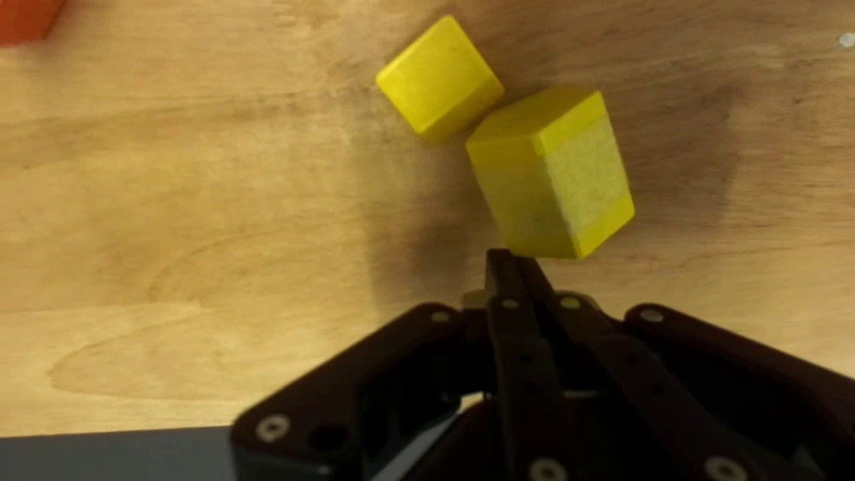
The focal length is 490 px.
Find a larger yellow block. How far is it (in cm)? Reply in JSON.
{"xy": [584, 177], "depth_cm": 12.6}
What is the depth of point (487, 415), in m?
0.089
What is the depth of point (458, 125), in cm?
15.4
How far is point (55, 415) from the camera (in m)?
0.233
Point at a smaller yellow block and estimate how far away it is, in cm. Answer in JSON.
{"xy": [436, 77], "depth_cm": 13.9}
